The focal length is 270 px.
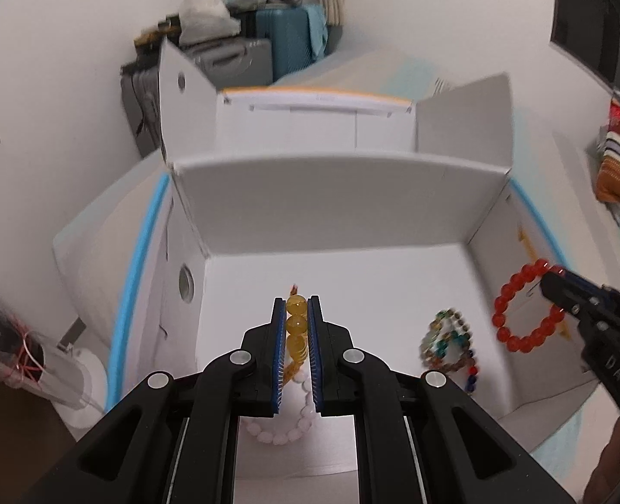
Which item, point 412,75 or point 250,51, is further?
point 412,75

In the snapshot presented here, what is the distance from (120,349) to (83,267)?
0.856 feet

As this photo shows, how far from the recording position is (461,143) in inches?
11.54

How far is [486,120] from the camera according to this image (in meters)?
0.238

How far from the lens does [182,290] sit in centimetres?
20.0

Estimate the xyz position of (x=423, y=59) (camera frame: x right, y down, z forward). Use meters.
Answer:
(0.514, -0.836, 0.859)

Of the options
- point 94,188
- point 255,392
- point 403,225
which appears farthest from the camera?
point 94,188

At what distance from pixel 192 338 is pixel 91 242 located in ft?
0.740

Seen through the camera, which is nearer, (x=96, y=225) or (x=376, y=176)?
(x=376, y=176)

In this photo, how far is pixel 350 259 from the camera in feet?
0.921

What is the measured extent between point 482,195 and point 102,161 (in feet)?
2.950

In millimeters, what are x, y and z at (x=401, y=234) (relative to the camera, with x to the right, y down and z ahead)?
(100, -18, 276)

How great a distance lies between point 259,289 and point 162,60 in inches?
9.02

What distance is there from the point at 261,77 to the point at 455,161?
2.459ft

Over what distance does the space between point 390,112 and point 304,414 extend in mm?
447

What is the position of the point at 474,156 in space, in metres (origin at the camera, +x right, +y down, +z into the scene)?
(0.209, -0.117, 0.271)

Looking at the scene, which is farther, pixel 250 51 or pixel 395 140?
pixel 250 51

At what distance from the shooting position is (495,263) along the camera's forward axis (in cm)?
25.3

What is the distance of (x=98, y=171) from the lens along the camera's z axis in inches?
22.76

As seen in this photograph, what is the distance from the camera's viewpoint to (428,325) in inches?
9.35

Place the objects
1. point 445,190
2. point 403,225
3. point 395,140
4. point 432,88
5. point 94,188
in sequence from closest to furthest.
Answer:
point 445,190 < point 403,225 < point 395,140 < point 94,188 < point 432,88

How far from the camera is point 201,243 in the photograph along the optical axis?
0.819 ft

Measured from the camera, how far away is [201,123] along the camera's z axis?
271 mm
